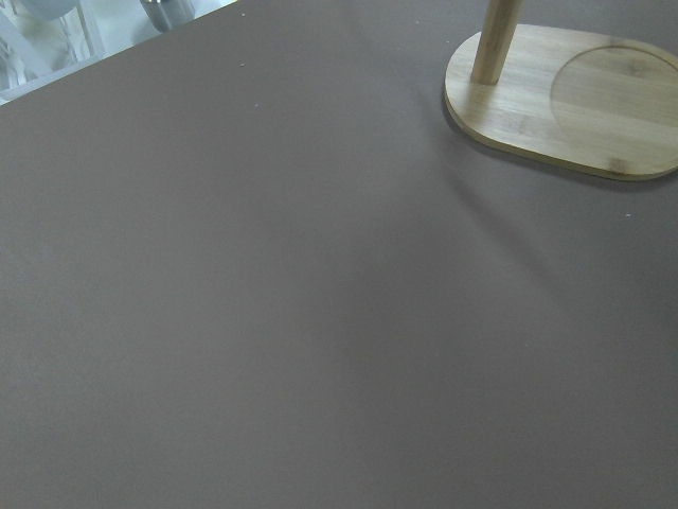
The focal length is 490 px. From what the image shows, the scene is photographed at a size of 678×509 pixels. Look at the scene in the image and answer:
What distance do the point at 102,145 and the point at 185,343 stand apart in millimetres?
207

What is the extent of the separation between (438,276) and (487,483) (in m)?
0.148

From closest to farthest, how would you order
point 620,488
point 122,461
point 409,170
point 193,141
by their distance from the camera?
point 620,488
point 122,461
point 409,170
point 193,141

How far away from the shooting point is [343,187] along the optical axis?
16.32 inches

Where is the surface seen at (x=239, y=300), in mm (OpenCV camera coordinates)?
(-78, 34, 387)

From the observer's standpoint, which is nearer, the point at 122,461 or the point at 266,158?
the point at 122,461

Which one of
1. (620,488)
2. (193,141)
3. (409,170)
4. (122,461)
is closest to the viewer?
(620,488)

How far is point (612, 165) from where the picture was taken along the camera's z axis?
39.3 cm

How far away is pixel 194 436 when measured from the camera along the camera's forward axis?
1.163 ft

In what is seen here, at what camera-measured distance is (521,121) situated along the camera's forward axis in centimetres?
41.4

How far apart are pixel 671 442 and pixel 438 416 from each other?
0.155 m

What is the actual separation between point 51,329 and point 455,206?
0.338 m

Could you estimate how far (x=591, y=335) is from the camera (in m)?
0.357

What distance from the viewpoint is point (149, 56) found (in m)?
0.482

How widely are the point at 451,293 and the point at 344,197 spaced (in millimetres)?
117

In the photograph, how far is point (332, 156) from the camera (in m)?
0.426

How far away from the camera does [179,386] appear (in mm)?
368

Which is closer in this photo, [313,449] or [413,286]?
[313,449]

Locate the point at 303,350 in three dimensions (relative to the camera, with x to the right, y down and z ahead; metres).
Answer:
(-0.027, 0.070, 0.370)

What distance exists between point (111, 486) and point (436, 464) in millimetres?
229

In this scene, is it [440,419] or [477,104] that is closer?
[440,419]

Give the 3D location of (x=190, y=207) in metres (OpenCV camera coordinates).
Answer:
(-0.127, -0.043, 0.420)

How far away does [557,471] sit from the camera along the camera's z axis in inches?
12.91
